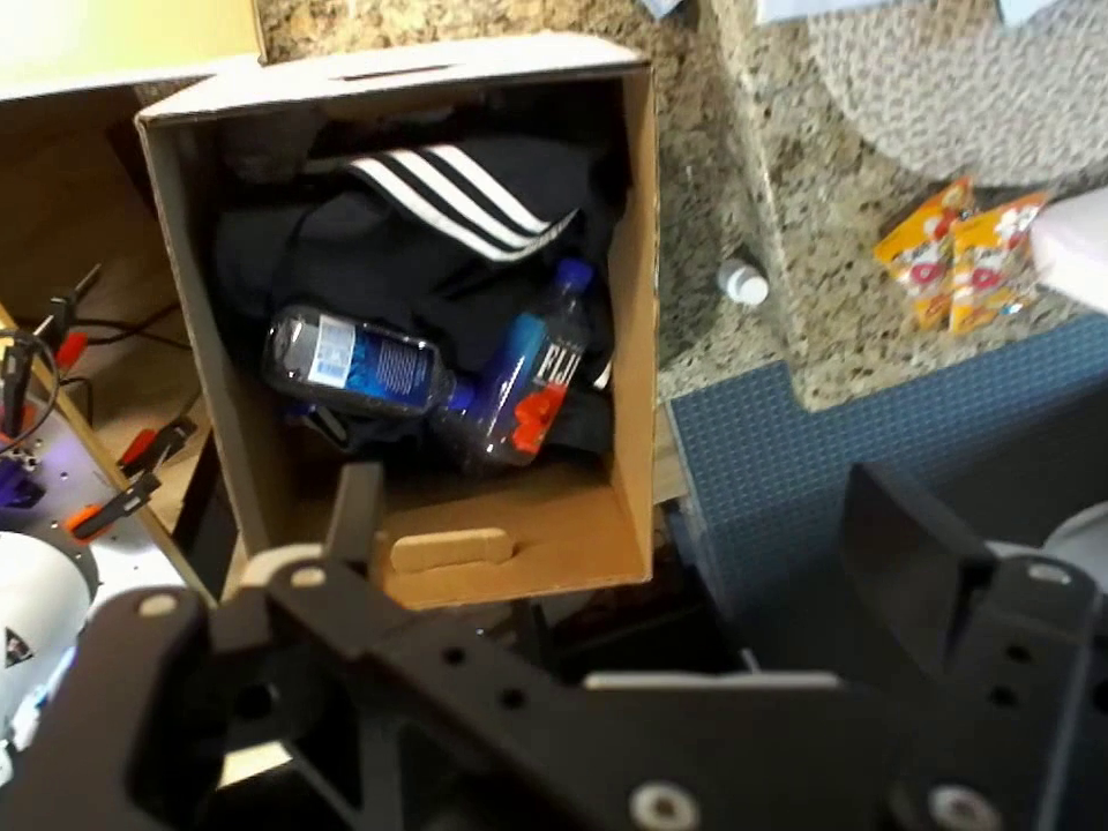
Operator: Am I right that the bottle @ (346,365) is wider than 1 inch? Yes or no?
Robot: Yes.
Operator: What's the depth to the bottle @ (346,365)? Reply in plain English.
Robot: Measured from the camera, the bottle @ (346,365) is 63.5 centimeters away.
